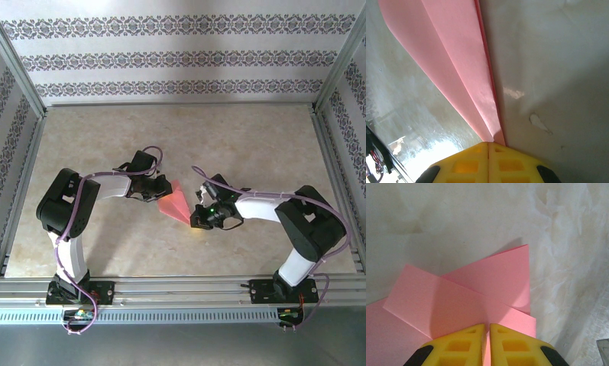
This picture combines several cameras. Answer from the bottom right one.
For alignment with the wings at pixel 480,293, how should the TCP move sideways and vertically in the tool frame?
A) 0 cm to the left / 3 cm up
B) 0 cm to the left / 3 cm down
A)
